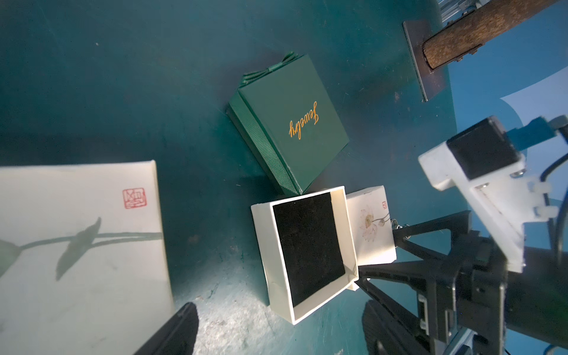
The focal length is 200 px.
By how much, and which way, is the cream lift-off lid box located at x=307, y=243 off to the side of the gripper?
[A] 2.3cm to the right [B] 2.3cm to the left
A
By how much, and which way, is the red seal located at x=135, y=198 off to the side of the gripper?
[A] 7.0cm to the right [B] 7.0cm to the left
B
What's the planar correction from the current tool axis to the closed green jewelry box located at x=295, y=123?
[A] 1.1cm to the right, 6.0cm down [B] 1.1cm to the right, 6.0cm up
B
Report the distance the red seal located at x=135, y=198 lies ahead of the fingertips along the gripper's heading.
2.0cm
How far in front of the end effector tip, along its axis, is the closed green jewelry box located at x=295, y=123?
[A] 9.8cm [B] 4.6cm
A
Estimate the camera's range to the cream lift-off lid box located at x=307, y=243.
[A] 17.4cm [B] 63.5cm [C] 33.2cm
A
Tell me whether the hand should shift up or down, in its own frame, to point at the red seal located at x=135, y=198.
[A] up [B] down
A
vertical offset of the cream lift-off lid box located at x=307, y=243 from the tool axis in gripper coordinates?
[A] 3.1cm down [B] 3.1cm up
A
